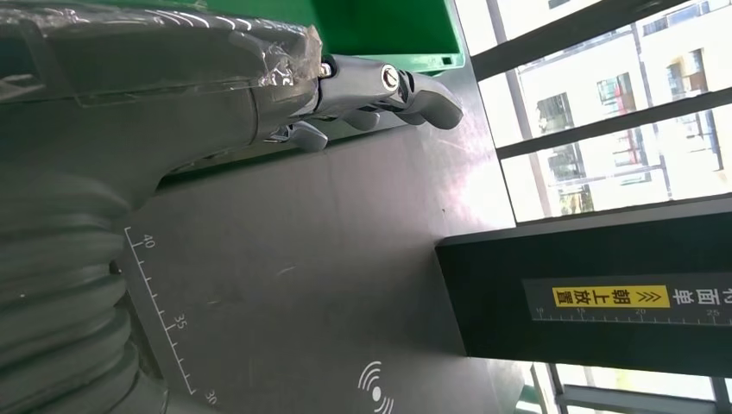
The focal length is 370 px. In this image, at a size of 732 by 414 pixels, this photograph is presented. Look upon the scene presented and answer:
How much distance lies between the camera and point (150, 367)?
7.11 inches

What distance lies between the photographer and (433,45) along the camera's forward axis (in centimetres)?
36.9
